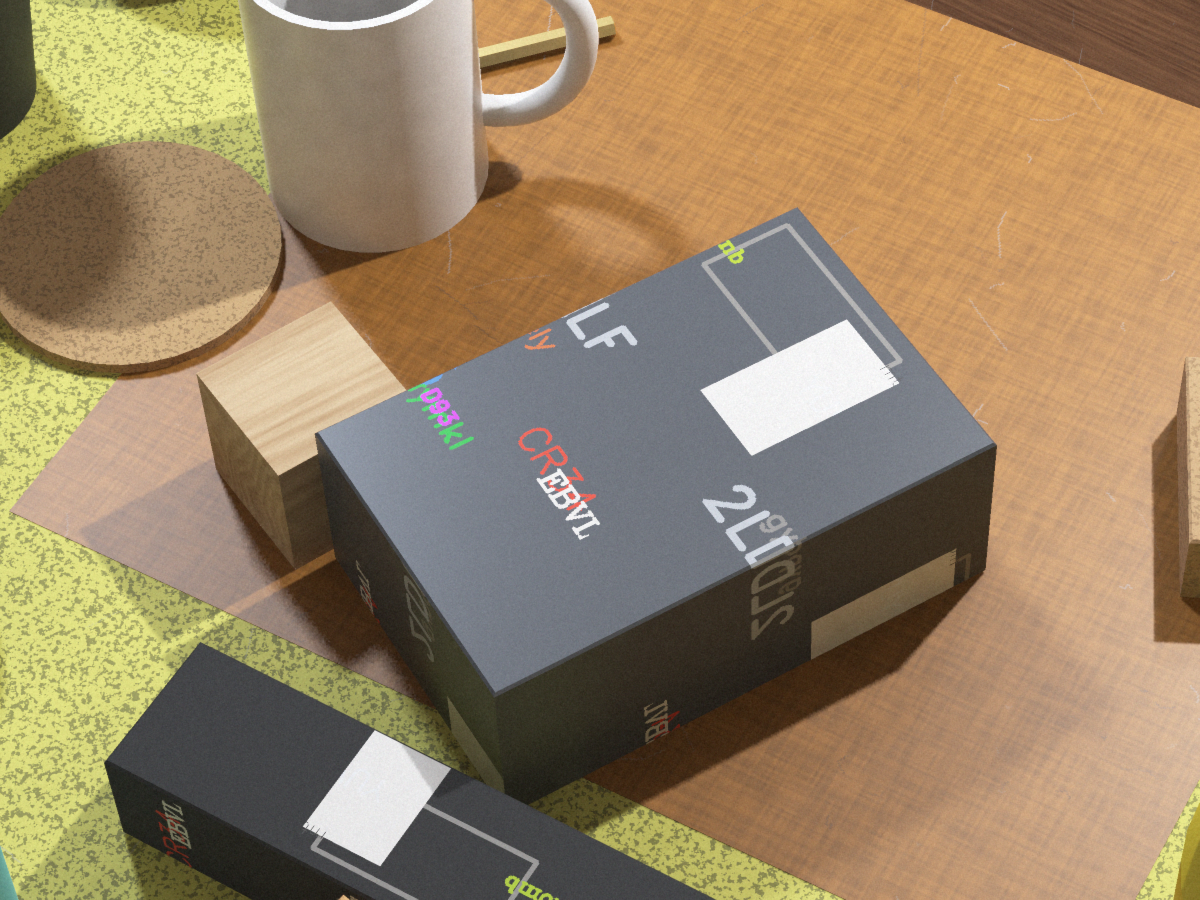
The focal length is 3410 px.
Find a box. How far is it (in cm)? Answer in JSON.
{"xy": [656, 504], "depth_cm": 91.8}
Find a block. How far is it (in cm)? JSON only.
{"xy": [283, 420], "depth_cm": 95.9}
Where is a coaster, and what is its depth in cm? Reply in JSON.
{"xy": [137, 256], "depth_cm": 105.3}
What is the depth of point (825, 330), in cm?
95.3
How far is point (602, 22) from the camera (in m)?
1.104
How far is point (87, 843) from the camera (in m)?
0.930
